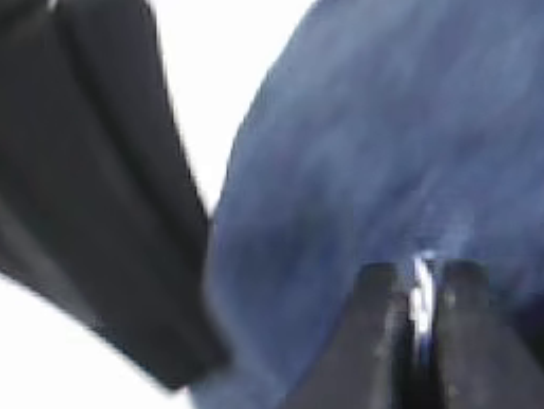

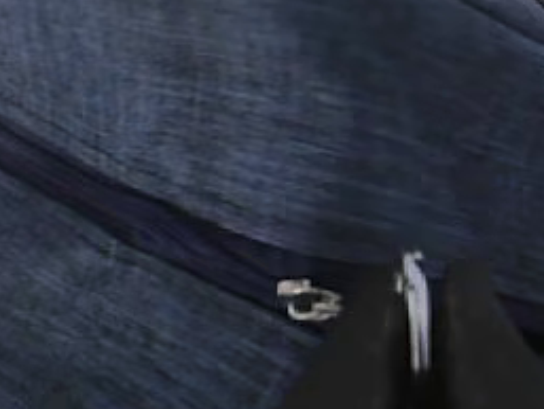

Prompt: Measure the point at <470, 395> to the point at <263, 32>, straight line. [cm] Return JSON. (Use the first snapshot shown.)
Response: {"answer_cm": 33.0}

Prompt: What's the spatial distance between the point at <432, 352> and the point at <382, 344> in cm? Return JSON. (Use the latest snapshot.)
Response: {"answer_cm": 0.8}

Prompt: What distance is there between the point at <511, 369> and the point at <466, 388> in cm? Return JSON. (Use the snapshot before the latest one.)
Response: {"answer_cm": 0.5}

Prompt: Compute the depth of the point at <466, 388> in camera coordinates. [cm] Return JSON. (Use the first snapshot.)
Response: {"answer_cm": 9.0}

